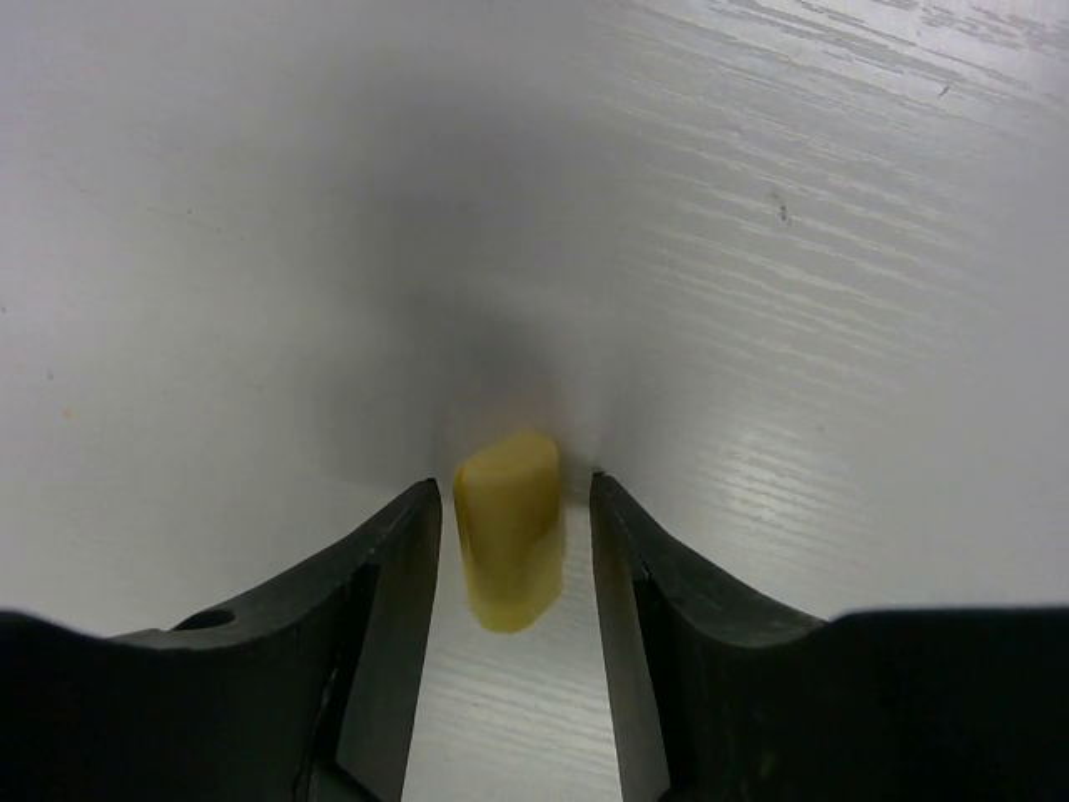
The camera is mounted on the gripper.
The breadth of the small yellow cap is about 1 inch.
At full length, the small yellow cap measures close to 2 inches.
